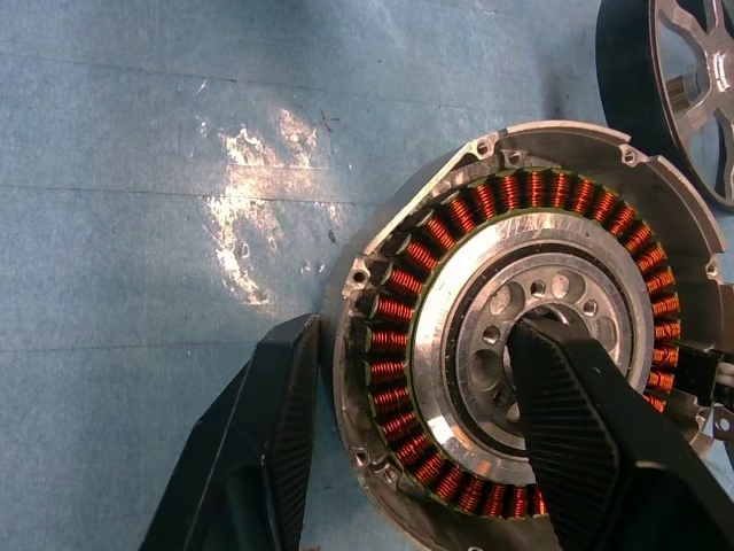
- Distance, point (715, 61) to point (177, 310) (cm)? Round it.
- Roughly 17cm in a straight line.
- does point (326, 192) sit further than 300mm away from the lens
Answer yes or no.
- No
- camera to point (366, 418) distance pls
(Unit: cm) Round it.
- The depth is 10cm.
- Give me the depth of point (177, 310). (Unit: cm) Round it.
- The camera is 10cm from point (177, 310).
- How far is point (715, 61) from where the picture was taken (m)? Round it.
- It's about 0.13m away.
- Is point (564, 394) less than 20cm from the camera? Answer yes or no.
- Yes
